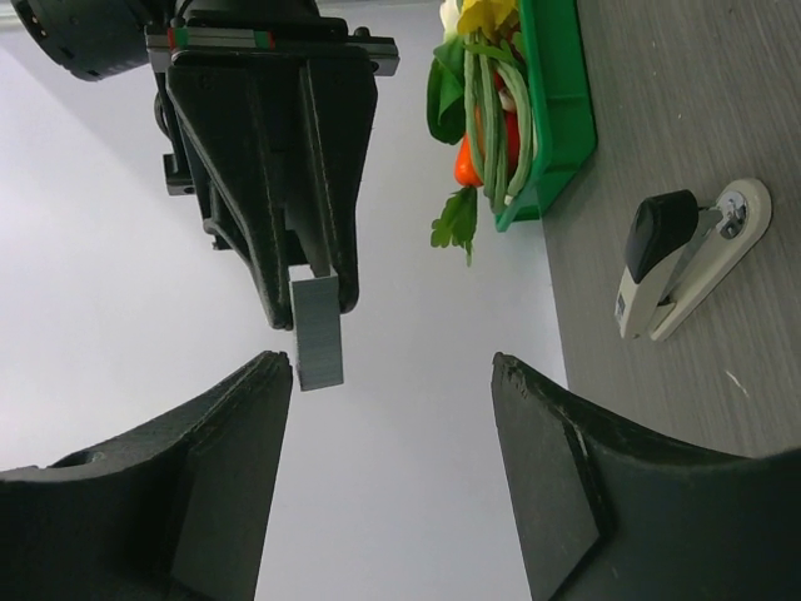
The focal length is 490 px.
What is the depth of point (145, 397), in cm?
64.7
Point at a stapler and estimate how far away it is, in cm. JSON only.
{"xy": [688, 267], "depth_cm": 31.2}
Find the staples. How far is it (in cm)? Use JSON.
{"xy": [318, 334], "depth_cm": 13.1}
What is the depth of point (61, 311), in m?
0.668
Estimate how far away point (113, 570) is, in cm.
6.0
